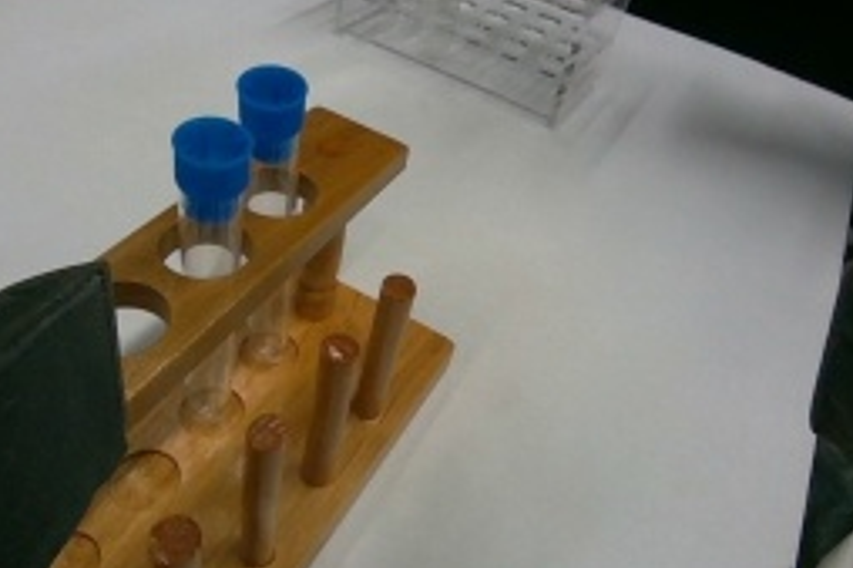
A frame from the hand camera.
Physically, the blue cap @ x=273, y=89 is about 2 cm in length.
